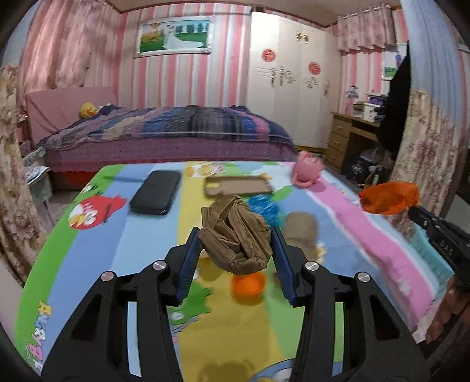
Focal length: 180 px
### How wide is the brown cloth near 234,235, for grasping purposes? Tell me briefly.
roughly 4.3 centimetres

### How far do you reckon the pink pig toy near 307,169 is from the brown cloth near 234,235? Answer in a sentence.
That's roughly 38.0 centimetres.

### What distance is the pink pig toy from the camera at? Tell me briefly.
About 43.2 centimetres from the camera.

